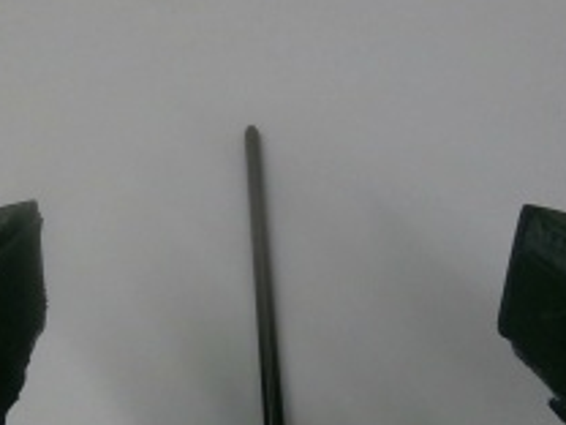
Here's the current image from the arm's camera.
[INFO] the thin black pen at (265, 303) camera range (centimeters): 19.3
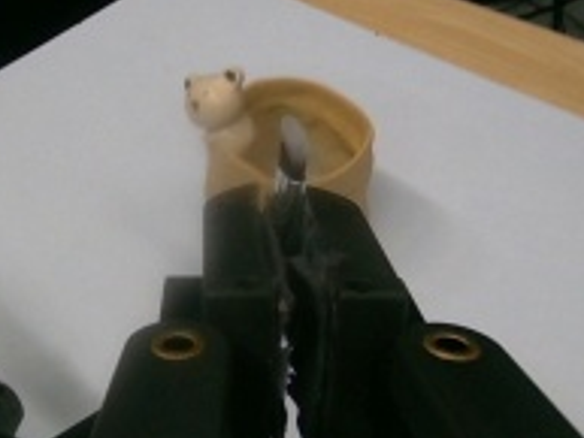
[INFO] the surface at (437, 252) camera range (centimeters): 34.7
